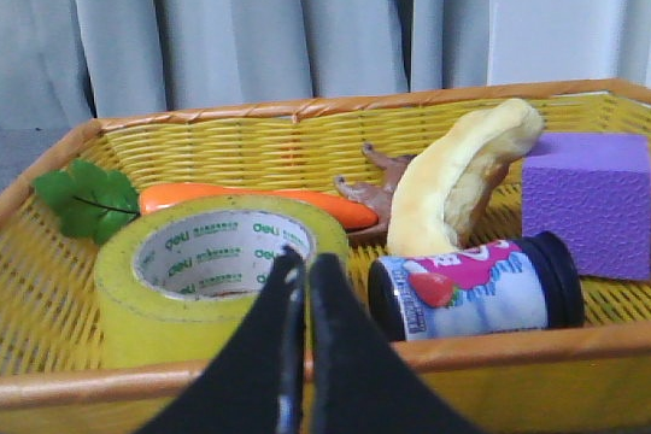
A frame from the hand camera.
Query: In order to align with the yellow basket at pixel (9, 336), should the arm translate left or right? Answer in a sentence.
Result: Compared with the jaws, the yellow basket at pixel (9, 336) is off to the left.
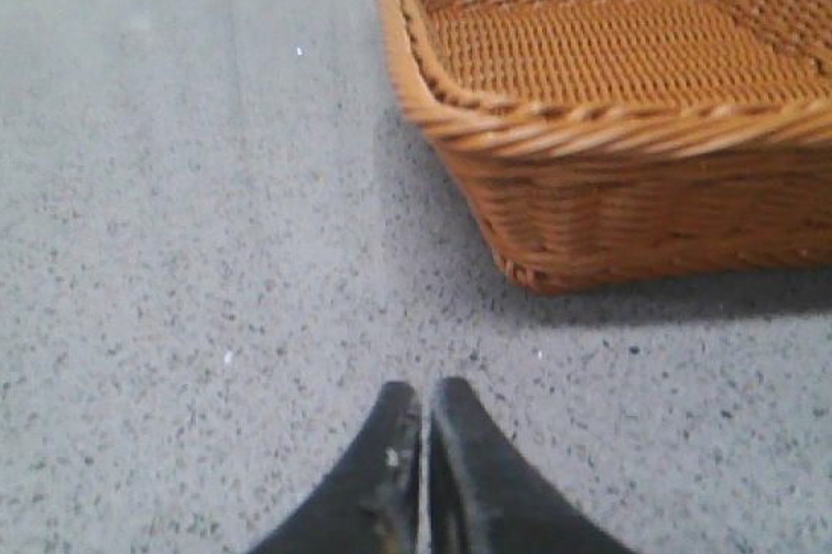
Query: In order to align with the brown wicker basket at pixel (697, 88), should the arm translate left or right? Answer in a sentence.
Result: Compared with the jaws, the brown wicker basket at pixel (697, 88) is off to the right.
